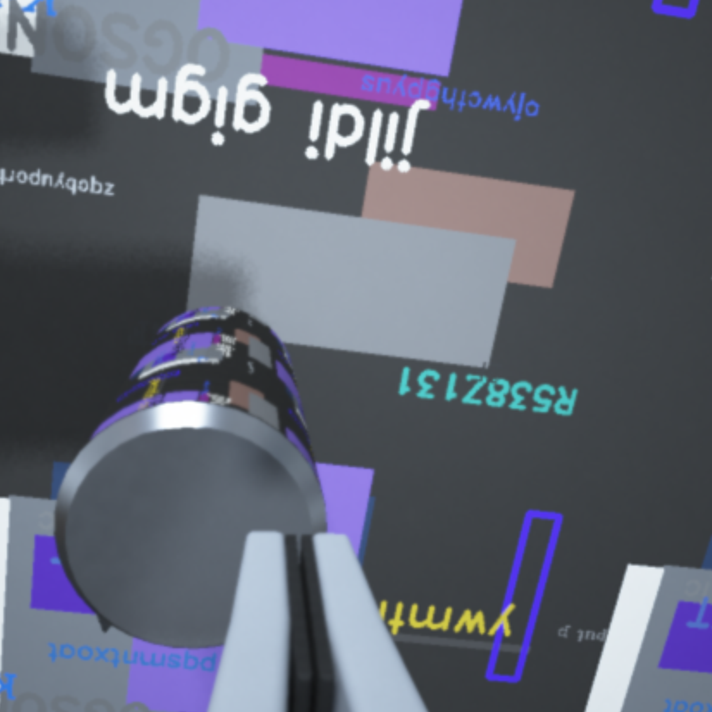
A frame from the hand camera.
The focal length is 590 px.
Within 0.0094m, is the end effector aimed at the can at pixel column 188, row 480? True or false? False
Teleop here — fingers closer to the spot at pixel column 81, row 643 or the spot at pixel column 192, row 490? spot at pixel column 192, row 490
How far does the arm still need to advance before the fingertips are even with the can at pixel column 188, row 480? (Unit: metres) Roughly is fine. 0.03
